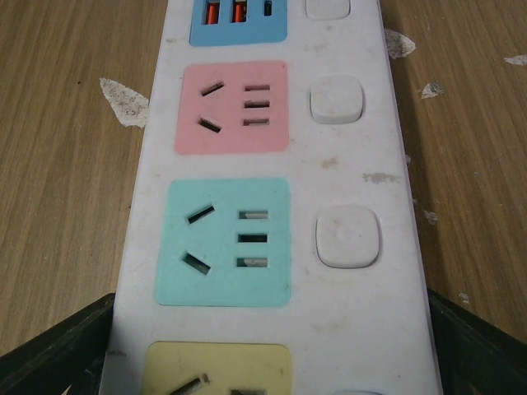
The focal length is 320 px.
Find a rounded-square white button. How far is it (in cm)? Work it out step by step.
Pixel: (348, 236)
Edges: (316, 236), (379, 236)
Apparent span = 379 - 316 = 63 px
Real span ~ 1.5 cm
Depth = focal length * real span / apparent span = 320 * 1.5 / 63 = 7.6 cm
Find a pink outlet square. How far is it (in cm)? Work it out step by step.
Pixel: (235, 103)
Edges: (179, 109), (287, 106)
Apparent span = sqrt((287 - 179)**2 + (109 - 106)**2) = 108 px
Real span ~ 3.3 cm
Depth = focal length * real span / apparent span = 320 * 3.3 / 108 = 9.8 cm
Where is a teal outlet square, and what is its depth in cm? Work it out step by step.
Pixel: (226, 250)
Edges: (160, 242), (289, 242)
Apparent span = 289 - 160 = 129 px
Real span ~ 3.3 cm
Depth = focal length * real span / apparent span = 320 * 3.3 / 129 = 8.2 cm
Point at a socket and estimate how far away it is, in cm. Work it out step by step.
Pixel: (222, 22)
Edges: (192, 23), (286, 23)
Apparent span = 286 - 192 = 94 px
Real span ~ 3.3 cm
Depth = focal length * real span / apparent span = 320 * 3.3 / 94 = 11.2 cm
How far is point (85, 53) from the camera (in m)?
0.157
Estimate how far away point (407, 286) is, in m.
0.075
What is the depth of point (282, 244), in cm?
8.0
